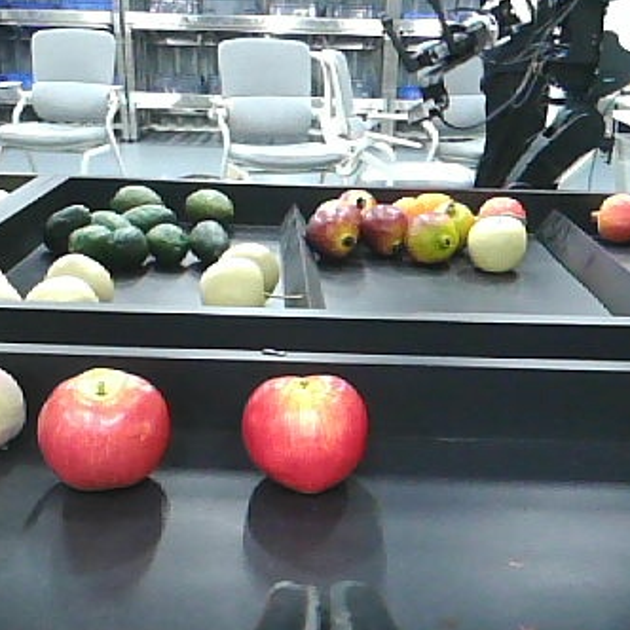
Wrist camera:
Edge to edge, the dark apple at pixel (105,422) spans 3.8 in.
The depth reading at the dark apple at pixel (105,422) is 27.2 in.
